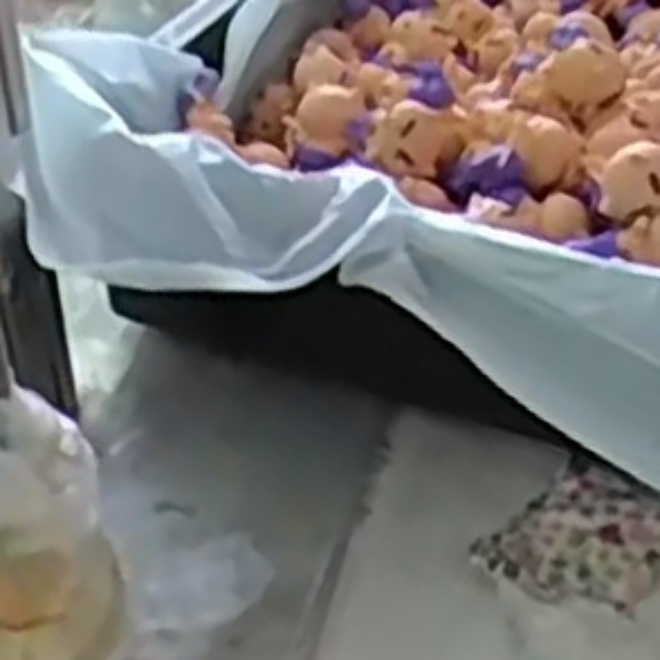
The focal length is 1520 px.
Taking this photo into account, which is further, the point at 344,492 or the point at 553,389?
the point at 344,492

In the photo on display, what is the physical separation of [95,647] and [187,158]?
0.174 m

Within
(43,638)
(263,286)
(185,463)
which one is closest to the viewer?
(43,638)

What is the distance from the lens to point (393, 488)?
57.6 centimetres

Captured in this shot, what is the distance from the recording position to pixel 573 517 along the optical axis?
54.7cm

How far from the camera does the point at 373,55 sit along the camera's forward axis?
2.417 feet

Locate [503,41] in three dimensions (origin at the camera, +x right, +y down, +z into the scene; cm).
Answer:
(8.7, -14.4, 74.9)

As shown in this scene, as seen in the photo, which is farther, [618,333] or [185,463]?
[185,463]

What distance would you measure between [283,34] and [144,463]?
0.845ft

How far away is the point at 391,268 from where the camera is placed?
512mm

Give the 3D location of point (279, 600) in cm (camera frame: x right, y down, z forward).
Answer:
(-1.7, 9.1, 52.0)

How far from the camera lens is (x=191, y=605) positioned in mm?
499

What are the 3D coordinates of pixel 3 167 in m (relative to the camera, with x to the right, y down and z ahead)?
(-0.108, -0.054, 0.500)

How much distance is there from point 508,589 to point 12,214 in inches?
8.22

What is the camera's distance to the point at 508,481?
57.2cm

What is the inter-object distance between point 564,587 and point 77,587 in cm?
16.9

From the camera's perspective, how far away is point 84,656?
0.457 m

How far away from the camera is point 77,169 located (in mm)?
541

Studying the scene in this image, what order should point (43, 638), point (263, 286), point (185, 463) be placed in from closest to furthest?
point (43, 638) < point (263, 286) < point (185, 463)

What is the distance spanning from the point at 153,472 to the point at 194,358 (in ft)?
0.189

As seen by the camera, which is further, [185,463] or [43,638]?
[185,463]

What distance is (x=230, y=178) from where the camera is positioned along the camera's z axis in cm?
53.9

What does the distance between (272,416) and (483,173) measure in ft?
0.409
